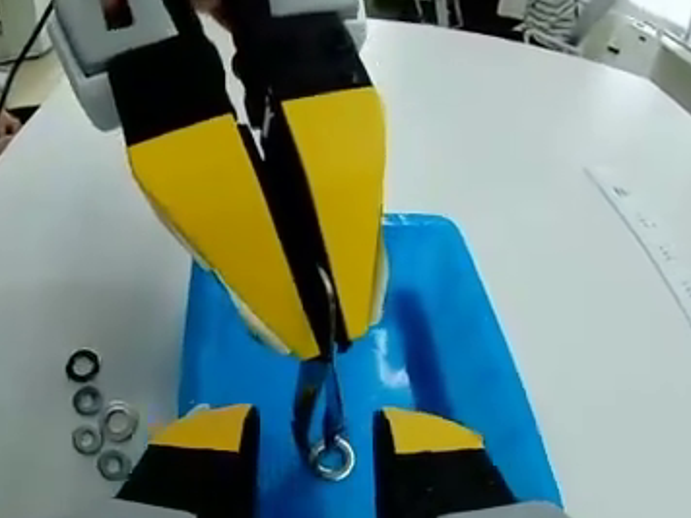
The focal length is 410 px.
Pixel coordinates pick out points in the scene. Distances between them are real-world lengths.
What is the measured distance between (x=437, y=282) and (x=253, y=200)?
148mm

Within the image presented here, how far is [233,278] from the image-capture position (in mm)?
67

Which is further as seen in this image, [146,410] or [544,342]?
[544,342]

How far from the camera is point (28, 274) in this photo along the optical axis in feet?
0.648

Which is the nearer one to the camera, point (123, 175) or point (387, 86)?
point (123, 175)

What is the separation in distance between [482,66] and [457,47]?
0.084 meters

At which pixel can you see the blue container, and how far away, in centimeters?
(474, 394), 16.3 centimeters

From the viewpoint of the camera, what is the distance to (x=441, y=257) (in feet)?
0.647

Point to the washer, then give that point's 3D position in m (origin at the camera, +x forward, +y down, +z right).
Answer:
(332, 460), at (0.160, 0.086, -0.004)

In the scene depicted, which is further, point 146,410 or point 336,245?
point 146,410

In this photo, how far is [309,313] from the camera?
74 millimetres

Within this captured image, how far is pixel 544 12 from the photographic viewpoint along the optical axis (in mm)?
1533

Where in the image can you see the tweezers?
(319, 402)

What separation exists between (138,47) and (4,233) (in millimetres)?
248

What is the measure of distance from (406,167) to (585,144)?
254 mm

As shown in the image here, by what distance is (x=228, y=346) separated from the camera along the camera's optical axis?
0.625ft

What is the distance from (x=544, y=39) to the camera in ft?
5.322

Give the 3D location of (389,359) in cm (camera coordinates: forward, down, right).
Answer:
(19.8, 5.0, 2.2)

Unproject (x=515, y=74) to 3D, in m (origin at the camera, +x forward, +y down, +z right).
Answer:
(0.531, -0.269, 0.259)

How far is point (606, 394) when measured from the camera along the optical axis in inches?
7.66
